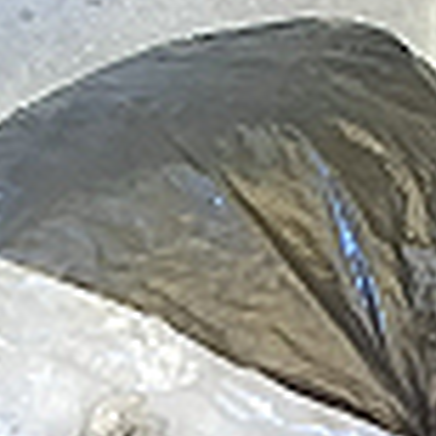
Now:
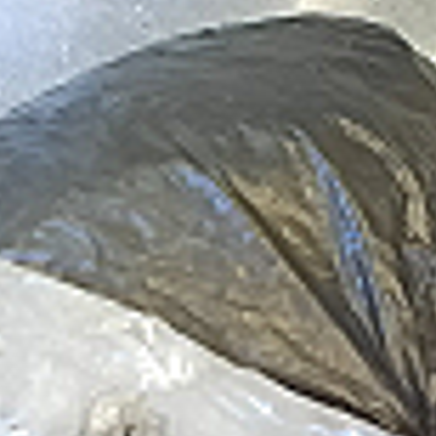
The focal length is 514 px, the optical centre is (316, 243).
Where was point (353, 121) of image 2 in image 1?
[351, 122]
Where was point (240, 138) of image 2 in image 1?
[240, 139]
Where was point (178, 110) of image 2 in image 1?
[173, 113]
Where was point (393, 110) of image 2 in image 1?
[390, 114]
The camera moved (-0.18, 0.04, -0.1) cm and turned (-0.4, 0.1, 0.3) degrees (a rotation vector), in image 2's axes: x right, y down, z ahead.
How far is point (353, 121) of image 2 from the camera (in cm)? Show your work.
Match in image 1: (351, 122)
Lens distortion: small
With the camera's turn undone = (351, 122) rotated by (0.4, -0.1, -0.3) degrees = (350, 118)
Shift in x = 350 - 353 = -3 px, too small to triangulate
Depth ≈ 18.7 cm
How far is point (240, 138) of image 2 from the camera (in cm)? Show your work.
Match in image 1: (240, 139)
Lens distortion: small
With the camera's turn undone = (240, 139) rotated by (0.4, -0.1, -0.3) degrees = (238, 136)
Shift in x = 238 - 240 = -2 px, too small to triangulate
Depth ≈ 16.8 cm
